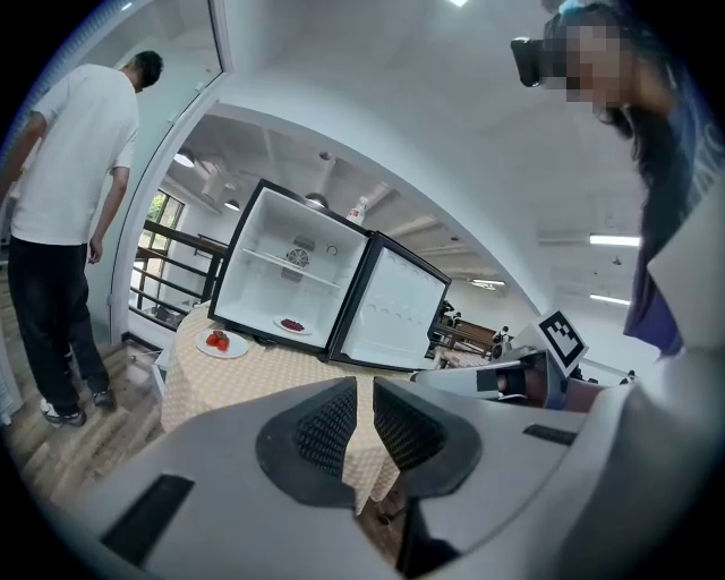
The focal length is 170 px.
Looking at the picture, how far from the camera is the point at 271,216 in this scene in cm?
58.3

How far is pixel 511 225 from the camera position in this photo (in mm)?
2180

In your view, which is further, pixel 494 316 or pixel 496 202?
pixel 494 316

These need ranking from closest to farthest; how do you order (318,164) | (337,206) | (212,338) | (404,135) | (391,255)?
1. (212,338)
2. (391,255)
3. (404,135)
4. (318,164)
5. (337,206)

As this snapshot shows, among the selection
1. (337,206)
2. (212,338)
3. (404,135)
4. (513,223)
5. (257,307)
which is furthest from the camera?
(337,206)

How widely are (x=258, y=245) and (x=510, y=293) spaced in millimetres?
5785

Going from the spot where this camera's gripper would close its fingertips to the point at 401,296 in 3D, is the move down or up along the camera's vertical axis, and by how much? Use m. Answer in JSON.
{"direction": "up", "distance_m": 0.040}

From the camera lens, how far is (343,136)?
1.189m

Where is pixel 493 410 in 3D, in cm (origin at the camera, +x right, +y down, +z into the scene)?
(5.5, 5.1, 5.5)

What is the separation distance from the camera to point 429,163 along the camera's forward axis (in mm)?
1529

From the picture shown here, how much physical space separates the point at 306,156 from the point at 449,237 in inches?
142.68

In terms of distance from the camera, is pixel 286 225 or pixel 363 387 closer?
pixel 363 387

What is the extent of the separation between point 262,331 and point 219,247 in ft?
3.587

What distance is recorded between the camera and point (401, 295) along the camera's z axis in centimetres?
62.6

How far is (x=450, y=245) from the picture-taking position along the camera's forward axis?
13.416 ft

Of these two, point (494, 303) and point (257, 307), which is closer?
point (257, 307)

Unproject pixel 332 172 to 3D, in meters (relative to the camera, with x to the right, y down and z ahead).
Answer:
(-0.686, -2.557, 3.176)

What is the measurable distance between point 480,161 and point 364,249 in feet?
8.596

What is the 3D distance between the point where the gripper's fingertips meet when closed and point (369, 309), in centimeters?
46.6

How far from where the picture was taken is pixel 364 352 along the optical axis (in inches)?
21.31

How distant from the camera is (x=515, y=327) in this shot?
3.841 m

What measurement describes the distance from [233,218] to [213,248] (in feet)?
12.319

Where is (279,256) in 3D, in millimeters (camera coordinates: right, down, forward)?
(-358, -152, 665)

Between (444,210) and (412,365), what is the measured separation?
1682 millimetres

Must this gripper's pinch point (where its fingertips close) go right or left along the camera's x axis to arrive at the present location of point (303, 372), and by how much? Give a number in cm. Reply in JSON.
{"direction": "left", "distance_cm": 19.1}

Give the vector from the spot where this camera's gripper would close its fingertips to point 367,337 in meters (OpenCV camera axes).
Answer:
(0.002, 0.096, 0.457)

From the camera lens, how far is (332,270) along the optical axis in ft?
2.494
